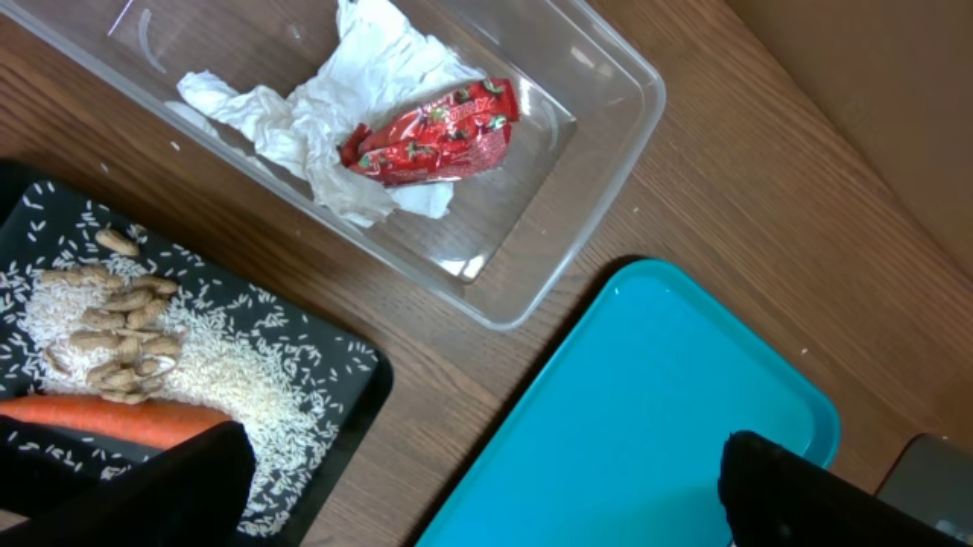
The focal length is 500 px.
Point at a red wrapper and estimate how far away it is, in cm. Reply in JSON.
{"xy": [444, 142], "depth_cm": 30.7}
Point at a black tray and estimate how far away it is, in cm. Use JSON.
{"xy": [359, 389], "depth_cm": 36.8}
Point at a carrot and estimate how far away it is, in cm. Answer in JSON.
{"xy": [157, 424], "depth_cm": 32.0}
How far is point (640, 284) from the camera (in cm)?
41.5
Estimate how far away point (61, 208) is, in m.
0.307
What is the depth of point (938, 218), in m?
0.464
